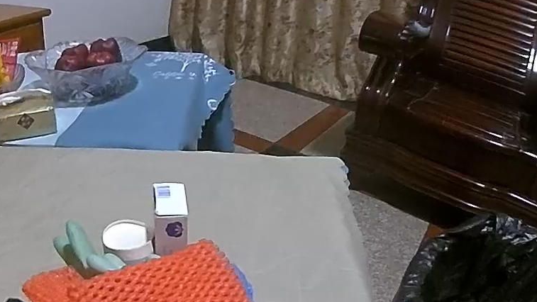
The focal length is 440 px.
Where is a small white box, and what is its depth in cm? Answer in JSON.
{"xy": [172, 216], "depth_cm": 39.2}
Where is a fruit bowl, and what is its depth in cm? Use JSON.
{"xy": [81, 60], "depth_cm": 86.4}
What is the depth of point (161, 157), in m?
0.684
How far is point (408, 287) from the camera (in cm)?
41.5
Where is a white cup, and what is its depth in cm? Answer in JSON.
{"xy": [125, 239], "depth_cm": 40.6}
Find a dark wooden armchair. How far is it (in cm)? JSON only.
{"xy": [468, 88], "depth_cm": 158.9}
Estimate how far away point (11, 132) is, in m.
0.711
